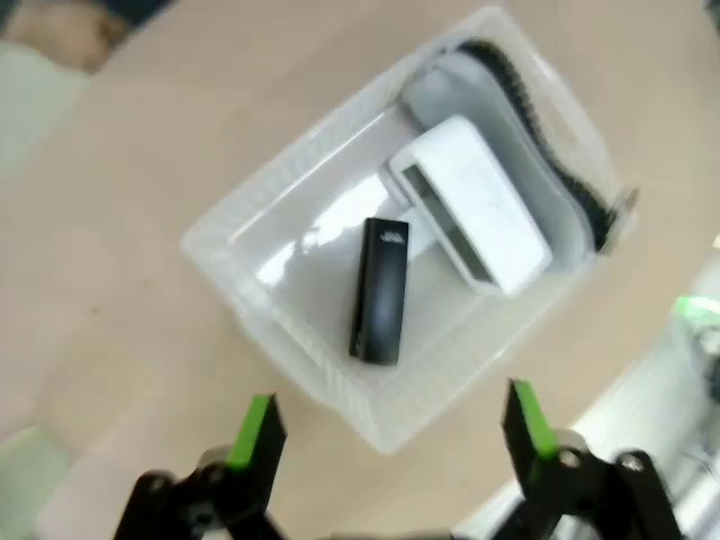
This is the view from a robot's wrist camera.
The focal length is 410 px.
Distance of the stapler at (379, 290) from the lens, in m? Number only.

0.308

What depth would a depth sensor at the camera report for the box at (473, 203), in m? Number only.

0.277

How far is the basket at (242, 253) located from the pouch at (563, 215), in m? Number only.

0.253

closer one? the basket at (242, 253) / the pouch at (563, 215)

pouch

what is distance of the spot at pixel (581, 208) to the camera
Give it in m. Number only.

0.260

As seen in the photo, which lies farther from the camera: the spot at pixel (158, 511) or the spot at pixel (253, 119)?

spot at pixel (253, 119)

